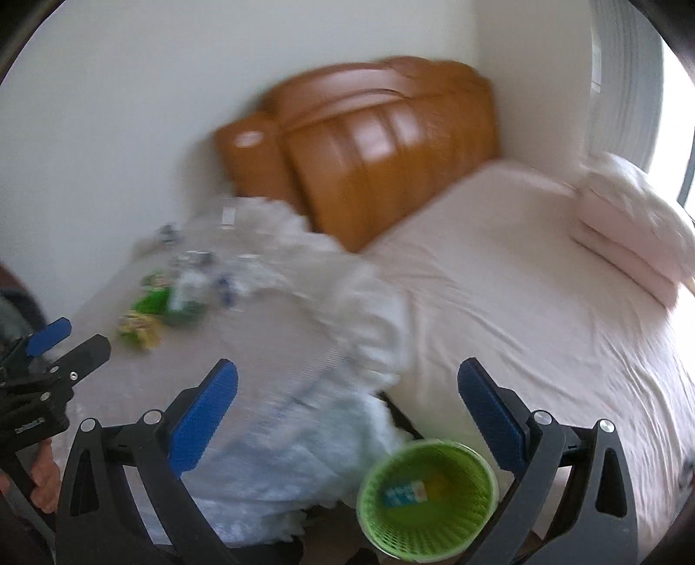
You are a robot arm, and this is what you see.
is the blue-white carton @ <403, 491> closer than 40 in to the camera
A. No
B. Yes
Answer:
B.
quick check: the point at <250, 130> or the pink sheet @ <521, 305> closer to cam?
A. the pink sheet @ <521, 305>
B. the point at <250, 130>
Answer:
B.
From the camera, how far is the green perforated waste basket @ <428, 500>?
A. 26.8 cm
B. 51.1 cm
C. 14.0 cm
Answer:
B.
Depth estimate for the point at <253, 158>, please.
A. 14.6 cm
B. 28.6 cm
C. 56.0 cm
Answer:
C.
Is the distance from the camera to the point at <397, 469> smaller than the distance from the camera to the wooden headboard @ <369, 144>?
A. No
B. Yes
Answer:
B.
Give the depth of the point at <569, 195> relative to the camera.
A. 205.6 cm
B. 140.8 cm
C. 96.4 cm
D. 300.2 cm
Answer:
C.
